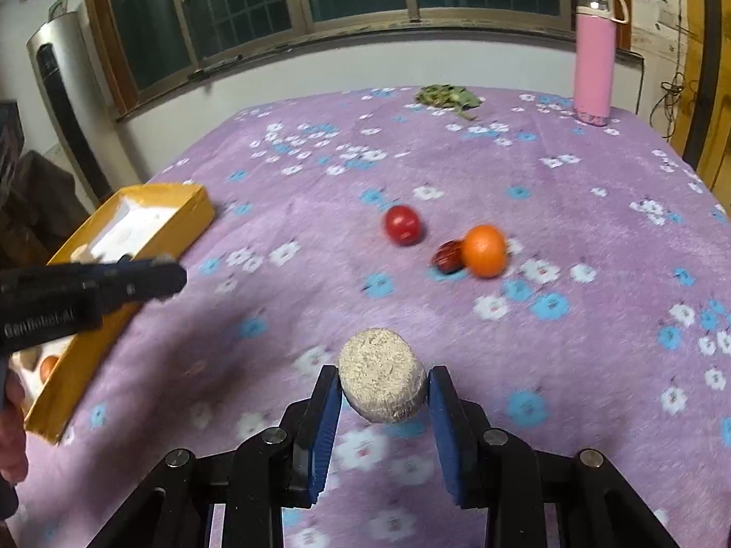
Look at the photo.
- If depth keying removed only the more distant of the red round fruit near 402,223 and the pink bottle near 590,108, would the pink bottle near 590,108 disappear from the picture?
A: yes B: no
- A
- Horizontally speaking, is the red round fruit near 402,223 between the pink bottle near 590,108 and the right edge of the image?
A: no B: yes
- A
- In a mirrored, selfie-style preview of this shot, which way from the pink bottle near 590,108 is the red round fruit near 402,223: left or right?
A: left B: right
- B
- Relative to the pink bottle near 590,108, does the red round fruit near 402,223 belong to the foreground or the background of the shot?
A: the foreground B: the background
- A
